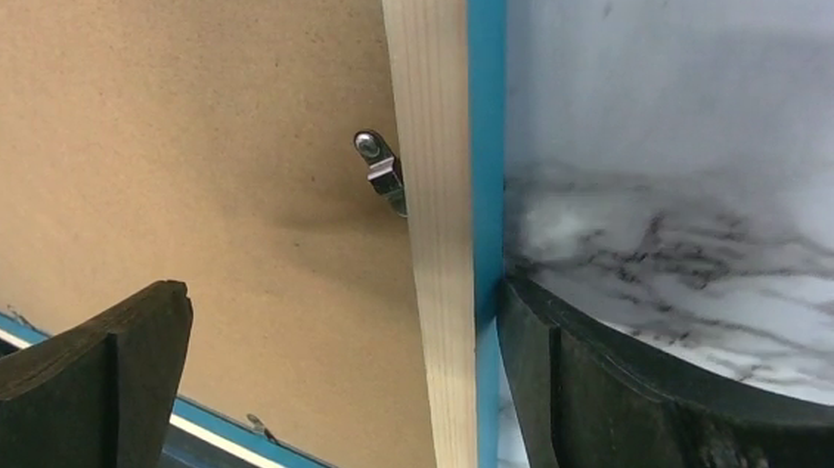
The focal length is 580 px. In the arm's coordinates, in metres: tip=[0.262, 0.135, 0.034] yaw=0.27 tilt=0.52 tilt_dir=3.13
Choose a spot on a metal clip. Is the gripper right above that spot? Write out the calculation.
Metal clip: pixel (386, 177)
Going straight down, the gripper lands at: (375, 245)
Gap right in the picture ≈ 0.003 m
Gap up in the picture ≈ 0.027 m
Picture right, in the arm's axes = (cos(yaw), sin(yaw)) = (cos(0.27), sin(0.27)) = (0.964, 0.267)
Picture up, in the arm's axes = (-sin(yaw), cos(yaw)) = (-0.267, 0.964)
Move = gap right * picture right + gap up * picture up = 0.003 * (0.964, 0.267) + 0.027 * (-0.267, 0.964) = (-0.004, 0.027) m
Goal = tip + move = (0.262, 0.135) + (-0.004, 0.027) = (0.258, 0.162) m
Length of the move = sqrt((-0.004)^2 + 0.027^2) = 0.027 m
Lined up (within 0.02 m)? 0.027 >= 0.02, so no
